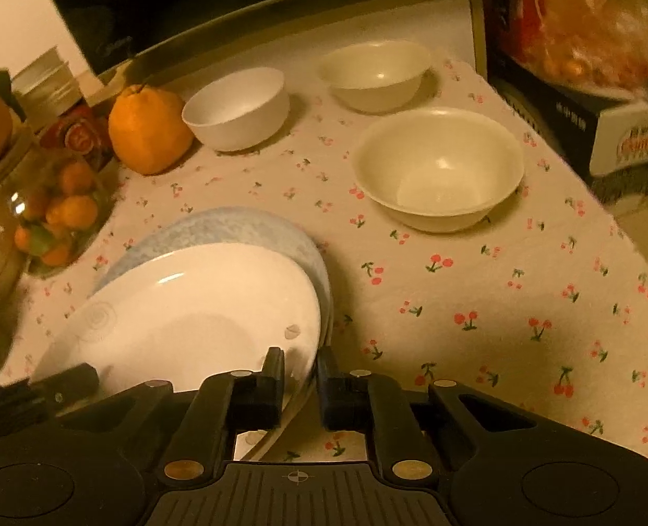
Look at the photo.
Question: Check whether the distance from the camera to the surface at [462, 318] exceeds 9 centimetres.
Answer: yes

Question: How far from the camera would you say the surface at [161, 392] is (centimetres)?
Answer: Roughly 8.0 centimetres from the viewpoint.

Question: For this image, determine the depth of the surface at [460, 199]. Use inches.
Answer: Maybe 10.1 inches.

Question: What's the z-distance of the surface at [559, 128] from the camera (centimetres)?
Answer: Roughly 48.3 centimetres.

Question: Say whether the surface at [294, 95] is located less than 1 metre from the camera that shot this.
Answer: yes

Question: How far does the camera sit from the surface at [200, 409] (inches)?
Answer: It's roughly 2.9 inches from the lens.

